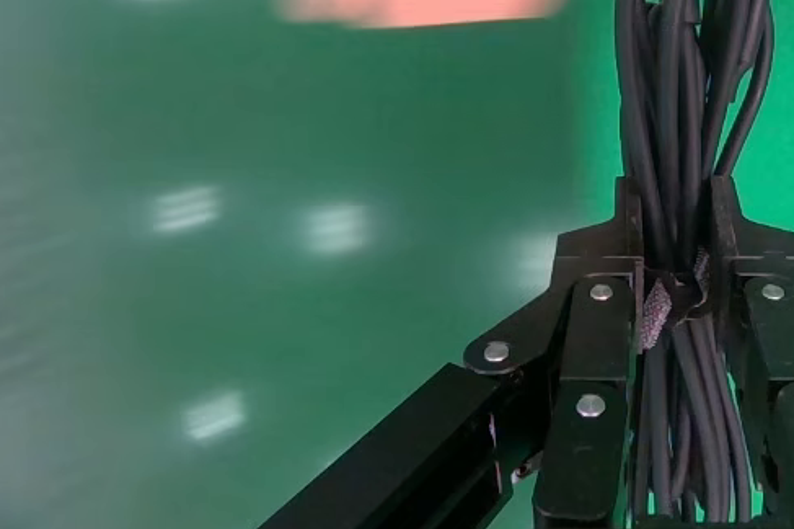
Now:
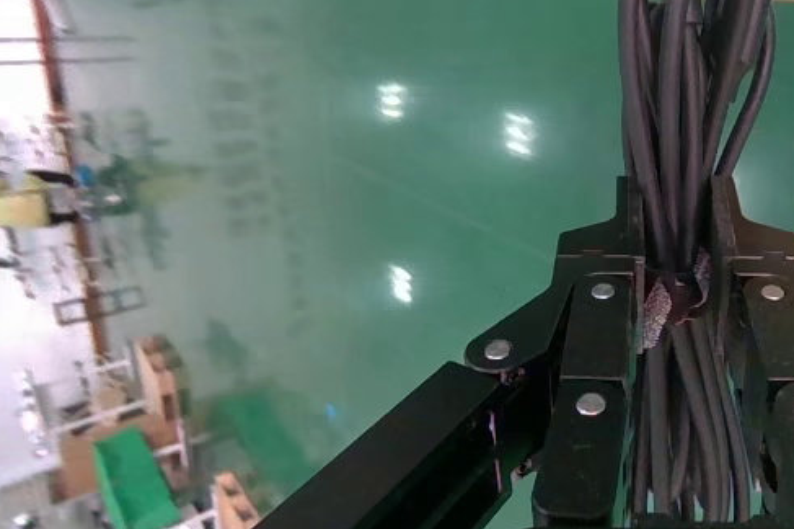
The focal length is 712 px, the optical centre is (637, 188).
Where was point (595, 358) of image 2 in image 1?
on the gripper
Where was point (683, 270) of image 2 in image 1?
moved
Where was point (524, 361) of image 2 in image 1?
on the gripper
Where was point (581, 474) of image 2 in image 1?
on the gripper
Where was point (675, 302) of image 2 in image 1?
moved
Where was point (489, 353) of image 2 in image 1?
on the gripper
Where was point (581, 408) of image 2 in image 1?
on the gripper
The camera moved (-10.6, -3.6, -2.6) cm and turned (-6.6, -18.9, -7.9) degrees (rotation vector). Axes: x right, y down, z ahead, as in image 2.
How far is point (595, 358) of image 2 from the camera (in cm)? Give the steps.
Match in image 1: it moves with the camera, so can't triangulate
Estimated depth ≈ 10.4 cm
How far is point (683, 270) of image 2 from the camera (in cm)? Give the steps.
Match in image 1: it moved, so can't triangulate
Estimated depth ≈ 15.9 cm
